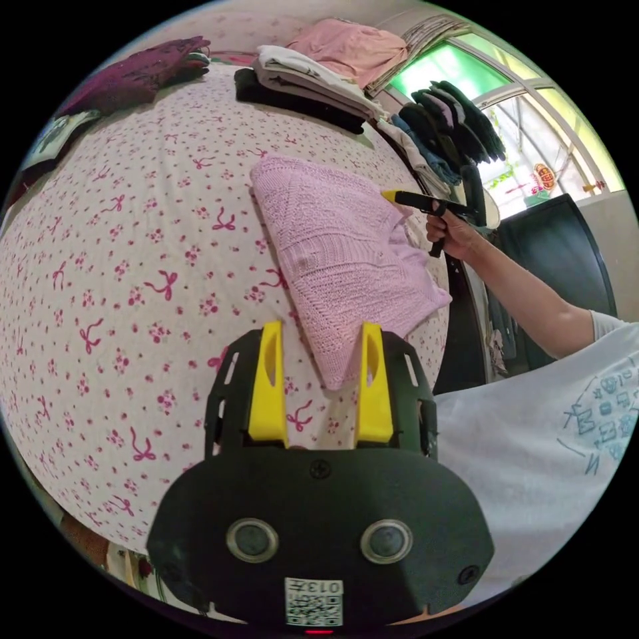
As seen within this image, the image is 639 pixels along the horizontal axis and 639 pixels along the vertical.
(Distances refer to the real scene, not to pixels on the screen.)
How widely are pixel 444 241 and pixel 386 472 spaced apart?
0.418 m

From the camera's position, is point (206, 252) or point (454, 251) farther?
point (454, 251)

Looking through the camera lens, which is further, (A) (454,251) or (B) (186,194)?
(A) (454,251)

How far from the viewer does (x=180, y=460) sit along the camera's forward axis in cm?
10.9

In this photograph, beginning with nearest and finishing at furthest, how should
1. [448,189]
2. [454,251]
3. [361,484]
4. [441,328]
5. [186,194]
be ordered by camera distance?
[361,484] < [186,194] < [454,251] < [441,328] < [448,189]

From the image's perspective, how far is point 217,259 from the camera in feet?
0.555

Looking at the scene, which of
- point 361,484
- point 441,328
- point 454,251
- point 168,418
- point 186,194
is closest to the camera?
point 361,484

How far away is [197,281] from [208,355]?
7.2 cm

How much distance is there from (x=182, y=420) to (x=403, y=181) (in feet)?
2.509

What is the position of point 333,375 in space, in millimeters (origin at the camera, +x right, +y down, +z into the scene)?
(11, 50, 179)

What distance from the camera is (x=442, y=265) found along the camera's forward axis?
0.469m

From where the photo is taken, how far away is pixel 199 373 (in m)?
0.145

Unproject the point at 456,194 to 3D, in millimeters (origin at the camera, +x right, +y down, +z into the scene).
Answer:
(687, -660, 663)

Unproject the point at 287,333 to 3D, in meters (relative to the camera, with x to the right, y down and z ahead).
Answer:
(-0.037, 0.009, 0.198)

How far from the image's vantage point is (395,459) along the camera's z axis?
4.7 cm

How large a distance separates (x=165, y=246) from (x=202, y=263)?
4.6cm

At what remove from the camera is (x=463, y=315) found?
588mm

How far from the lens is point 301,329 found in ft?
0.683

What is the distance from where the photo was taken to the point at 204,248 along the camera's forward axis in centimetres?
16.3

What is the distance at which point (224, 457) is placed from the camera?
47mm

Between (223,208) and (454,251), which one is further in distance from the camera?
(454,251)

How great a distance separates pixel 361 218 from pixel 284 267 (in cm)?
14.0

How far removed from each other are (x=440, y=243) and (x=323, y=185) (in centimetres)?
26.9
